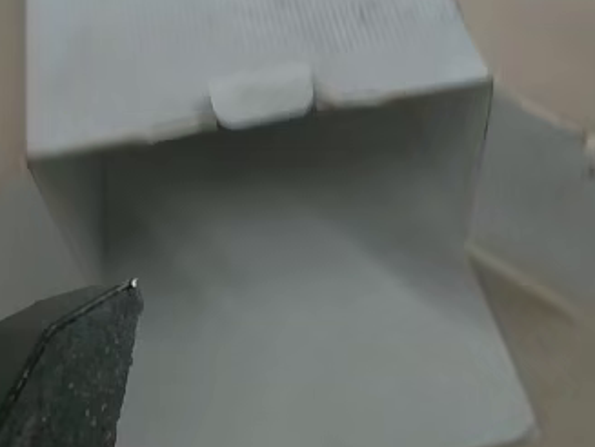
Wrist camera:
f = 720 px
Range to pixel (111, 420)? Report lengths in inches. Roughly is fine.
approximately 3 in

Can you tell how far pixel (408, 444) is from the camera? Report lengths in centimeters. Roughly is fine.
approximately 23 cm

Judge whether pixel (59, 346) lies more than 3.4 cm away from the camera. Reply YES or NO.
YES

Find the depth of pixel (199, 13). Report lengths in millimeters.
approximately 254 mm

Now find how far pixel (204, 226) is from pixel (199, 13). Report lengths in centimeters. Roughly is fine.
approximately 9 cm

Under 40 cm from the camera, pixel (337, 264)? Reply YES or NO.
YES

